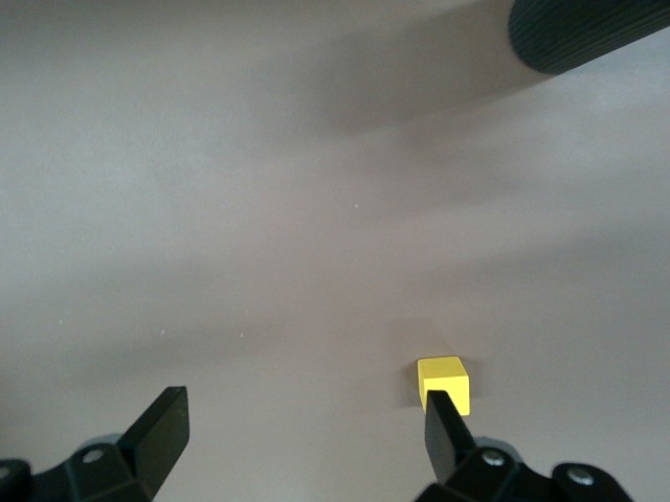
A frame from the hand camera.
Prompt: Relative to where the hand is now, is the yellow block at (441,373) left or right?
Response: Right

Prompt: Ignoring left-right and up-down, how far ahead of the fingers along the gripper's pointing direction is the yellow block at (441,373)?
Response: About 274mm

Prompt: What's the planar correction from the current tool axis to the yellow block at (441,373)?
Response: Right: 129mm / down: 108mm

